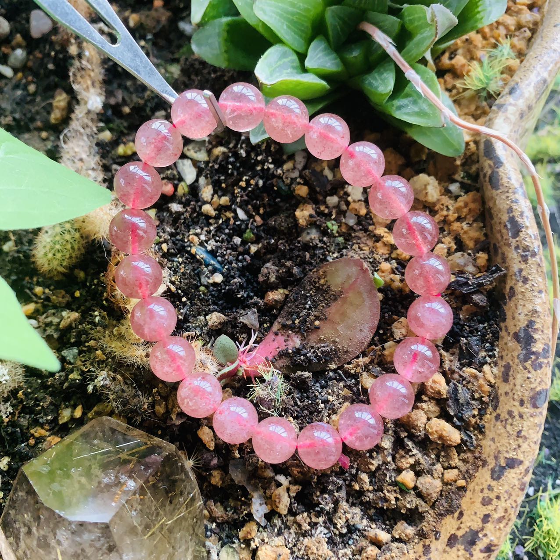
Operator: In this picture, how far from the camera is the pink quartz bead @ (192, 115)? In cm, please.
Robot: 13.3 centimeters
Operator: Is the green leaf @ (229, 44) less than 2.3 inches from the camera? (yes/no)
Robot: no
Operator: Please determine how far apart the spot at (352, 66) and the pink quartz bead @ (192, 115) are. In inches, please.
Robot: 1.2 inches
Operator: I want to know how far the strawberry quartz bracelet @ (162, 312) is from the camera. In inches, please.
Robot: 5.3 inches
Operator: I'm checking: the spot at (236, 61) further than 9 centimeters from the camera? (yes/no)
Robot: yes
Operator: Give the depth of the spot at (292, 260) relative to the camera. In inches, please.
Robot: 5.7 inches
